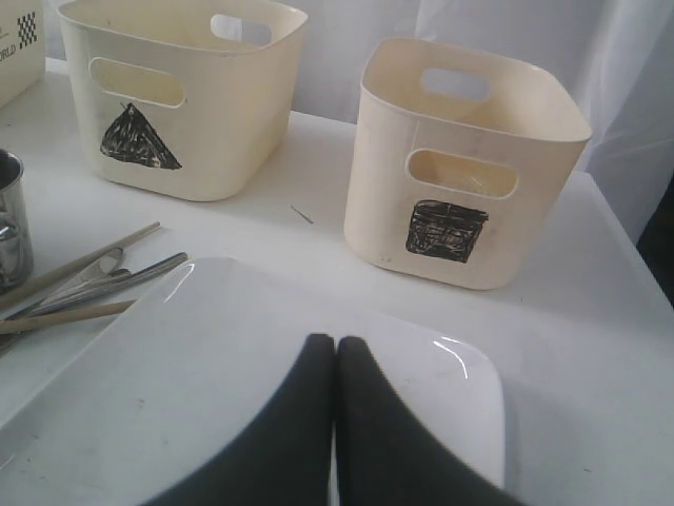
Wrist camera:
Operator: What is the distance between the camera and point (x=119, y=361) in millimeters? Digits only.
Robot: 332
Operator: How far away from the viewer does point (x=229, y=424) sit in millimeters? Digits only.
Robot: 312
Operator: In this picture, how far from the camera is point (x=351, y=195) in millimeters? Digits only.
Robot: 456
